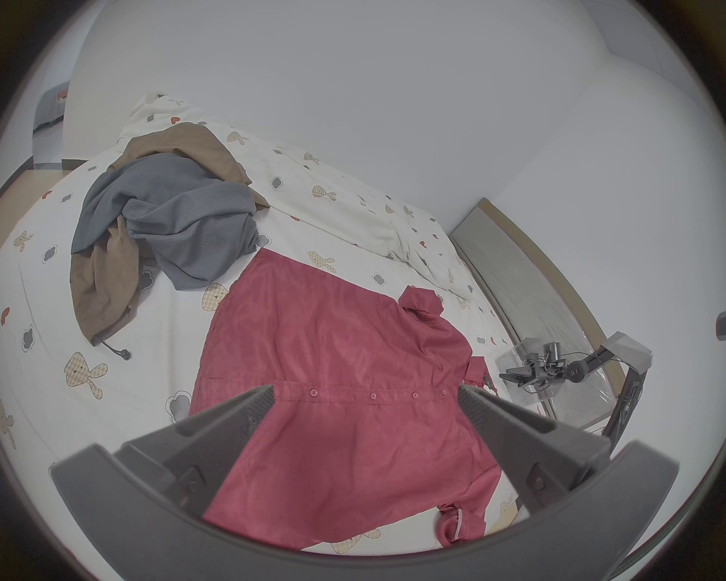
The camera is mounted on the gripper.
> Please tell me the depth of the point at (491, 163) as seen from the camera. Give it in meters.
1.012 meters or so.
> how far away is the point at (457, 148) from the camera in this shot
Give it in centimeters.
Somewhere near 91.3 centimeters.
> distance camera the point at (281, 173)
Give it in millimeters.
It's 560 millimeters away.
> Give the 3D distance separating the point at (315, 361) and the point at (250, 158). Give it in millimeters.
That's roughly 688 millimeters.
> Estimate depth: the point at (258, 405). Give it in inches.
The camera is 2.9 inches from the point at (258, 405).
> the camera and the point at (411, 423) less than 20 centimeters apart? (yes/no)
no
